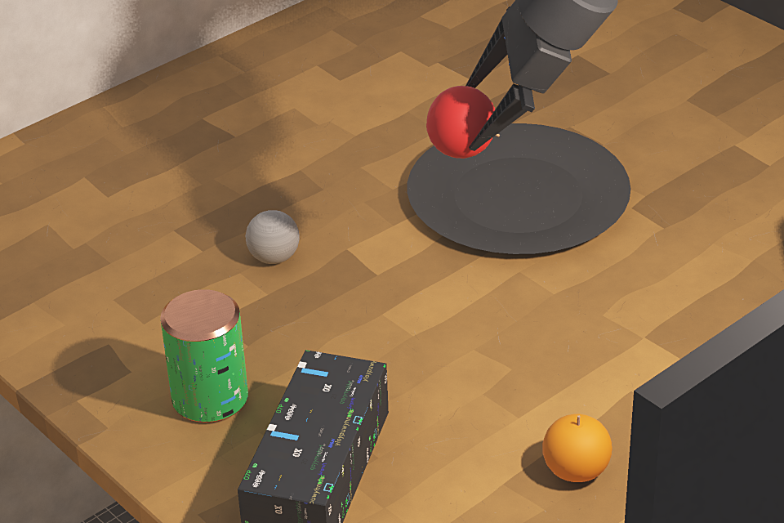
Operator: Say the depth of the can at pixel (204,355). Measure in feet. A rough figure will do.
Robot: ~6ft
Operator: distance from camera to the box at pixel (317,442)? Measure in feet. A rough figure will do.
Robot: ~5ft
Operator: What distance separates the ball at pixel (272,237) from the camera? Measure in feet. A rough figure will do.
Robot: ~6ft
Operator: how far the ball at pixel (272,237) from the box at pixel (317,442)
Measure in feet. A rough figure will do.
Robot: ~1ft
Operator: Can you tell me which is farther away, point (603,120) or point (222,337)?
Robot: Point (603,120)
Operator: Along the viewing direction, how far away is the plate at pixel (522,191)? Measure in feet. A rough figure will do.
Robot: ~7ft
Operator: What distance separates point (749,257) from the camera? Measure in feet. A rough figure will do.
Robot: ~6ft
